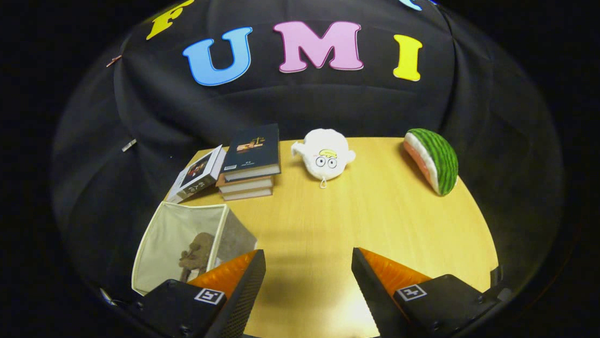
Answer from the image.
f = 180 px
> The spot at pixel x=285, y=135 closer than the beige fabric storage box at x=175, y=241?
no
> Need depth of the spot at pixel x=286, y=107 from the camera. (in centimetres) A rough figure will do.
74 centimetres
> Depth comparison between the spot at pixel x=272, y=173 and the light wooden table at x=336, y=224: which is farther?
the spot at pixel x=272, y=173
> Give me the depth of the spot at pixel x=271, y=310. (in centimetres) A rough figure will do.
25 centimetres
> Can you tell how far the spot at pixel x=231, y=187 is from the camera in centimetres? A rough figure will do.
49 centimetres
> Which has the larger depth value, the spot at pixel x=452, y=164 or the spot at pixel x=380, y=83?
the spot at pixel x=380, y=83
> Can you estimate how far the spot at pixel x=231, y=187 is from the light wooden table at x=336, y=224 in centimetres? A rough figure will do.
32 centimetres
